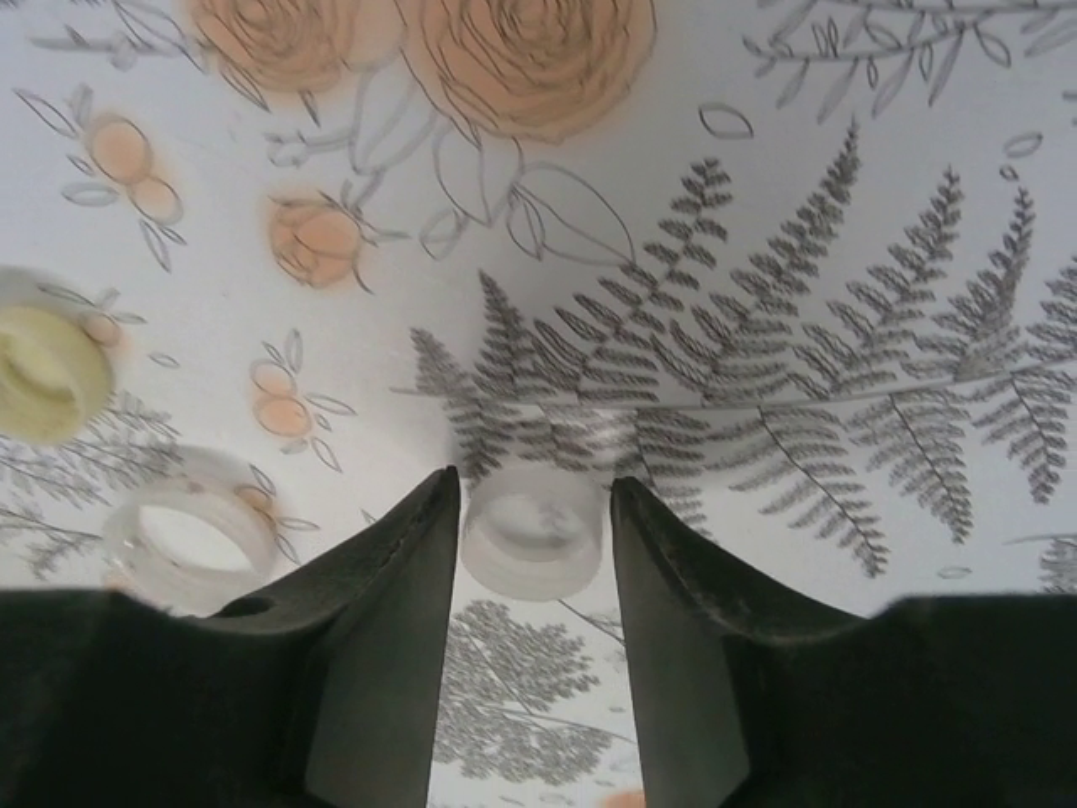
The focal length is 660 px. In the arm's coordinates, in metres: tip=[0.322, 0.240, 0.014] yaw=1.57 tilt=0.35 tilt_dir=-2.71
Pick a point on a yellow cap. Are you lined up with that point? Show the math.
Yellow cap: pixel (54, 371)
Going straight down, the gripper lands at: (535, 480)
Offset right in the image ≈ -0.112 m
Offset up in the image ≈ 0.021 m
Image right, in the arm's axes = (cos(yaw), sin(yaw)) = (cos(1.57), sin(1.57)) = (0.001, 1.000)
Image up, in the arm's axes = (-sin(yaw), cos(yaw)) = (-1.000, 0.001)
Move = offset right * image right + offset up * image up = -0.112 * (0.001, 1.000) + 0.021 * (-1.000, 0.001) = (-0.021, -0.112) m
Goal = tip + move = (0.322, 0.240) + (-0.021, -0.112) = (0.301, 0.128) m
Length of the move = sqrt((-0.021)^2 + (-0.112)^2) = 0.114 m
Lined up (within 0.02 m)? 0.114 >= 0.02, so no
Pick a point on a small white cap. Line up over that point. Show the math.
Small white cap: pixel (532, 522)
Going straight down, the gripper lands at: (535, 480)
Offset right in the image ≈ 0.000 m
Offset up in the image ≈ -0.011 m
Image right, in the arm's axes = (cos(yaw), sin(yaw)) = (cos(1.57), sin(1.57)) = (0.001, 1.000)
Image up, in the arm's axes = (-sin(yaw), cos(yaw)) = (-1.000, 0.001)
Move = offset right * image right + offset up * image up = 0.000 * (0.001, 1.000) + (-0.011) * (-1.000, 0.001) = (0.011, 0.000) m
Goal = tip + move = (0.322, 0.240) + (0.011, 0.000) = (0.333, 0.240) m
Length of the move = sqrt(0.011^2 + 0.000^2) = 0.011 m
Lined up already (within 0.02 m)? 0.011 < 0.02, so yes
